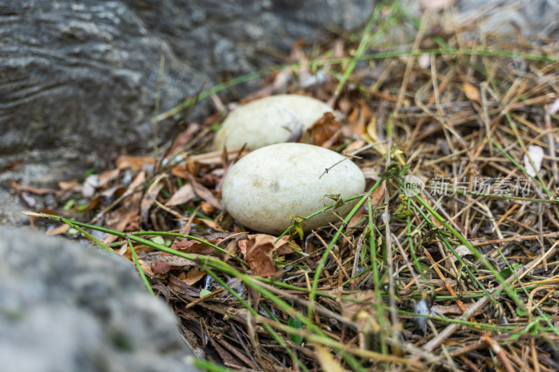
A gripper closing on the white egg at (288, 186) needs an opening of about 0.064 m.
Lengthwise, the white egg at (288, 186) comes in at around 0.102 m.
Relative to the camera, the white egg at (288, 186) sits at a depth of 0.363 m.
